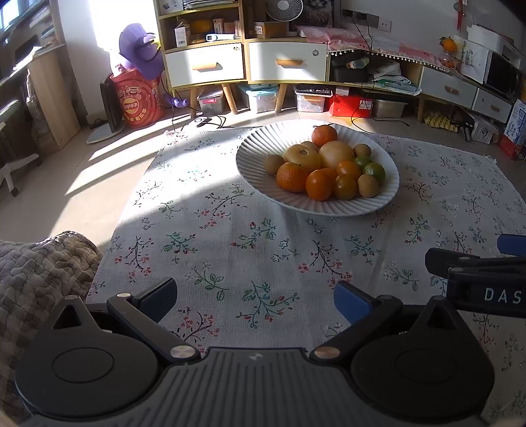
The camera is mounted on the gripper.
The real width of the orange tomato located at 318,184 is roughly 0.029 meters.
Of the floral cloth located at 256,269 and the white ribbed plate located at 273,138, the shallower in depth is the floral cloth.
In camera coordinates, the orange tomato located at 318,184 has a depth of 0.244 meters.
